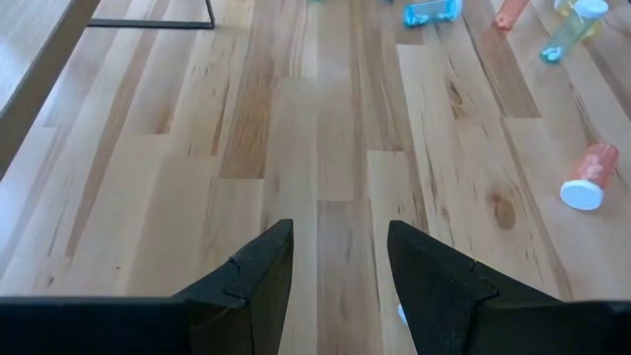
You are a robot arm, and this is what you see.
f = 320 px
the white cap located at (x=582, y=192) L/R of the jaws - Right
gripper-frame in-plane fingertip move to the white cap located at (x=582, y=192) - 0.20 m right / 0.04 m down
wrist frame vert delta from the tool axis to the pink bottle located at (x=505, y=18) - 0.11 m up
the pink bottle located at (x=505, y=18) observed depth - 0.36 m
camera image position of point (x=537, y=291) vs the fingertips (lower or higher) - Lower
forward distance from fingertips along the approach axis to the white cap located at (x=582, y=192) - 0.14 m
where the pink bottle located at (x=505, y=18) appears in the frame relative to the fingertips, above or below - Above
